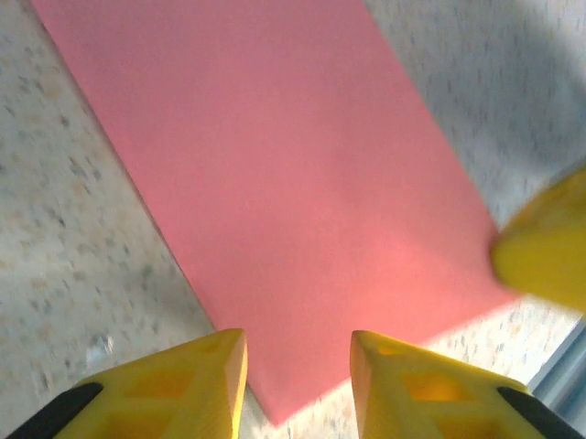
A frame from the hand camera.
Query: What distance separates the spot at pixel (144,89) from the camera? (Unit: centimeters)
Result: Approximately 13cm.
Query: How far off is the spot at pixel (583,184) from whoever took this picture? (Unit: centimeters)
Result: Its depth is about 11cm.
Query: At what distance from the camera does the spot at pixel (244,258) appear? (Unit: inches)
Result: It's about 5in away.
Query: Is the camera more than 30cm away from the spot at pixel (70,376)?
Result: Nope
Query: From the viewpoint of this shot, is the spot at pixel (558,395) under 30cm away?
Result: Yep
